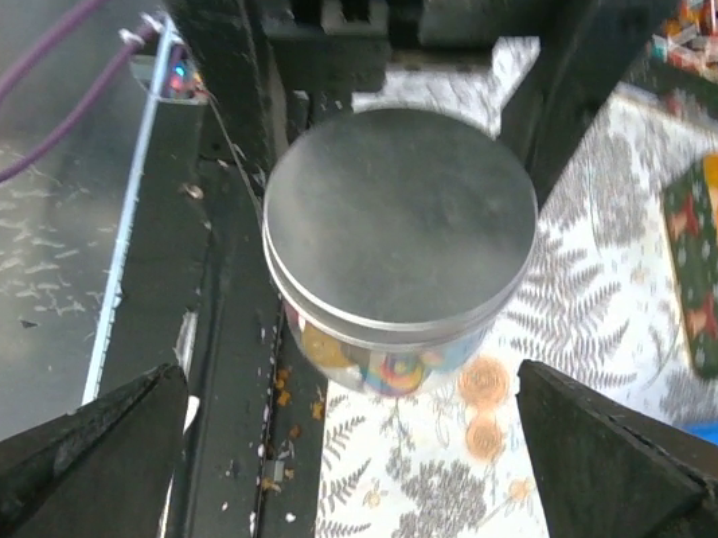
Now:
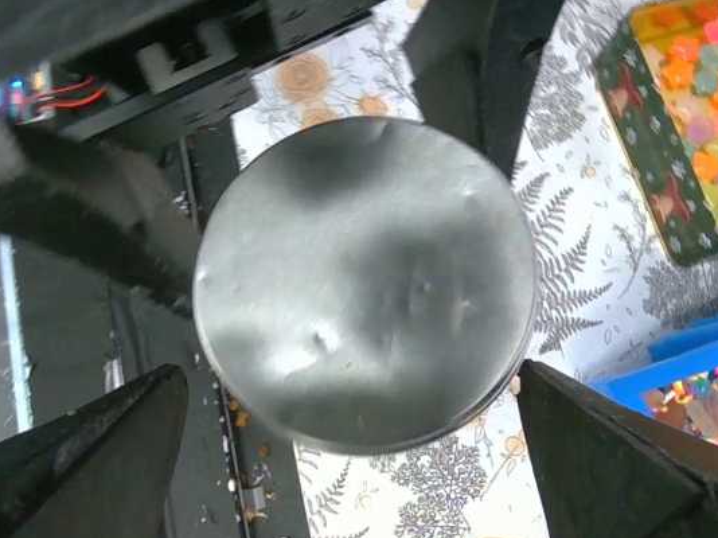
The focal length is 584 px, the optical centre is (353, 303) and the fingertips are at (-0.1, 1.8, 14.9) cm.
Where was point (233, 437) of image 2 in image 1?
[272, 412]
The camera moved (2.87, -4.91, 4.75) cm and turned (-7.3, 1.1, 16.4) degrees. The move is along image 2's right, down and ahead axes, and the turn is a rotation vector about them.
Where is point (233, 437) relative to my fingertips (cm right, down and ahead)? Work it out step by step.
Match in image 1: (272, 412)
Lens distortion: small
With the camera's turn undone = (272, 412) rotated by (7.3, -1.1, -16.4) degrees = (285, 357)
Shift in y = 357 - 437 = -80 px
Pixels from centre = 357 - 303 = 54 px
Depth = (focal length · move down - pixels from centre · move ahead) / shift = (584 · (-4.91) - 54 · 4.75) / (-80) = (-2867.44 - 256.5) / (-80) = -3123.94 / (-80) = 39.0 cm
Right of the camera = (x - centre x) · depth / focal length = (233 - 353) · 39.0 / 584 = -8.0 cm
Down from the camera = (y - centre y) · depth / focal length = (437 - 303) · 39.0 / 584 = 8.9 cm
From the fingertips = (right, down, depth) - fingertips = (-8.0, 8.9, 39.0) - (-0.1, 1.8, 14.9) = (-7.9, 7.1, 24.1) cm
Would closing now pinch that exact spot? no
